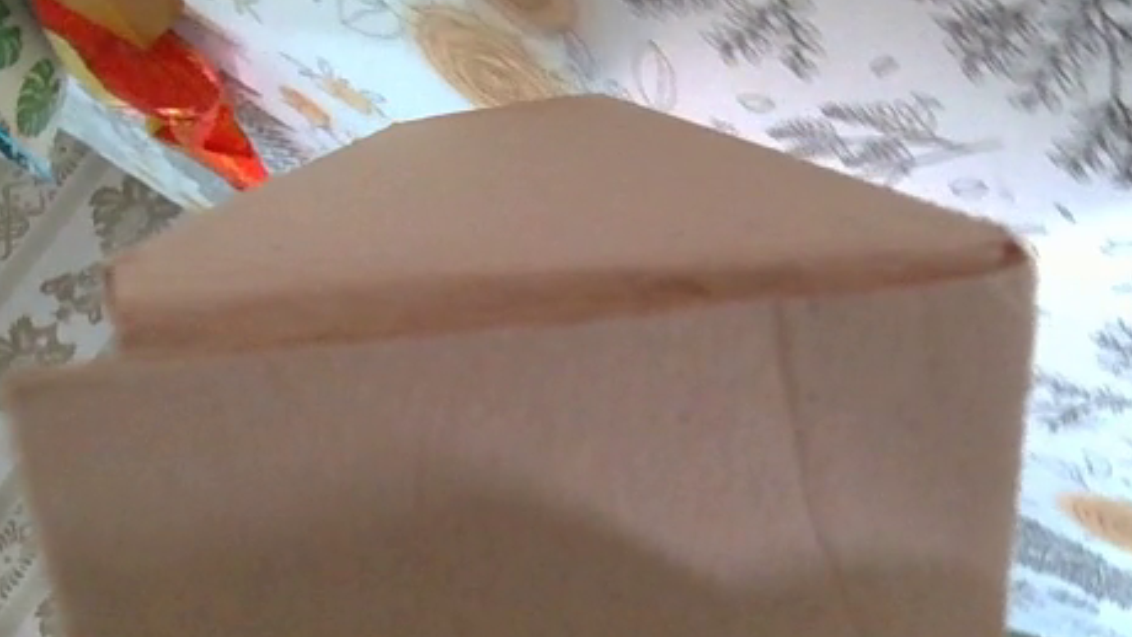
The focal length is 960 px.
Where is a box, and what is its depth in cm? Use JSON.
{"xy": [540, 579], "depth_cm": 5.0}
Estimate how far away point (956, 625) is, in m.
0.054
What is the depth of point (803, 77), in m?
0.147
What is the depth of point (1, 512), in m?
0.689
